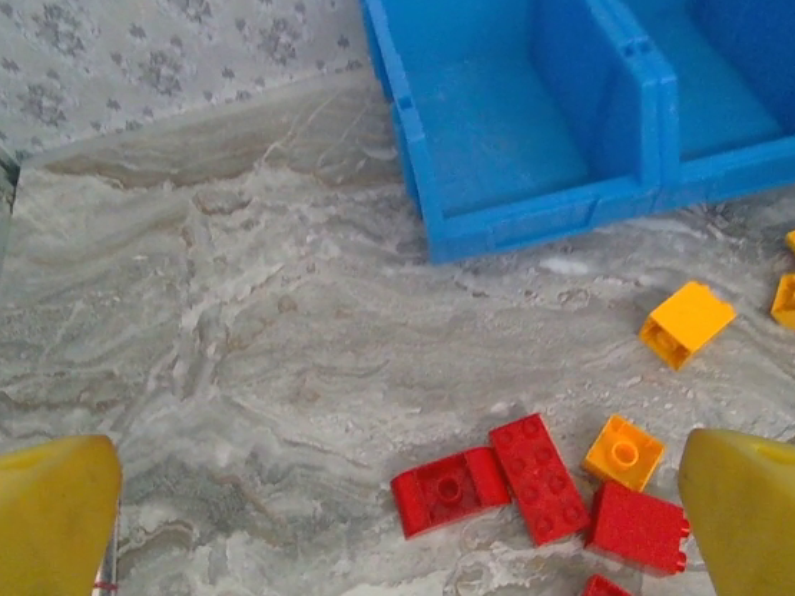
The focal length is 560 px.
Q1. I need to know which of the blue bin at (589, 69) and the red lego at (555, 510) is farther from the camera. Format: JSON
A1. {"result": "blue bin"}

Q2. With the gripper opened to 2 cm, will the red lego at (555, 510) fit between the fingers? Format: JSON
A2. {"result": false}

